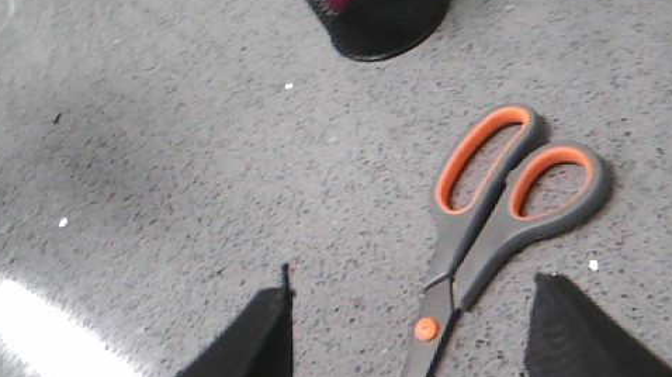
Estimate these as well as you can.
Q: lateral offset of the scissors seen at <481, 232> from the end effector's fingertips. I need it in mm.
33 right
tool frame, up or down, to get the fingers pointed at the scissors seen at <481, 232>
down
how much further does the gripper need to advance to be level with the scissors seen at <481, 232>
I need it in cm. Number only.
17.9
